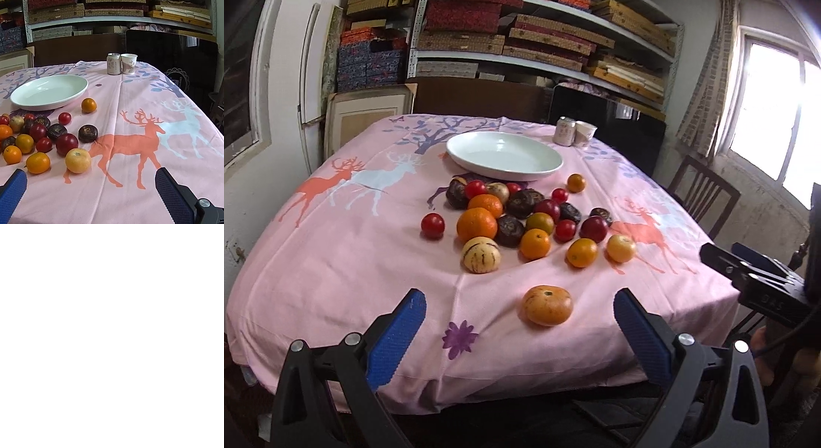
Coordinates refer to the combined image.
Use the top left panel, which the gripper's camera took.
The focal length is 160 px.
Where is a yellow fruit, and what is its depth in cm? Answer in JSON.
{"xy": [78, 160], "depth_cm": 23.7}
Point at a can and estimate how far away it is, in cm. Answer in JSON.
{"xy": [113, 64], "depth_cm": 64.3}
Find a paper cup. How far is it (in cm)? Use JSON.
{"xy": [128, 64], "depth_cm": 63.0}
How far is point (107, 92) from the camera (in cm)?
50.6
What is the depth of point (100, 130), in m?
0.339
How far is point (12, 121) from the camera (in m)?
0.336
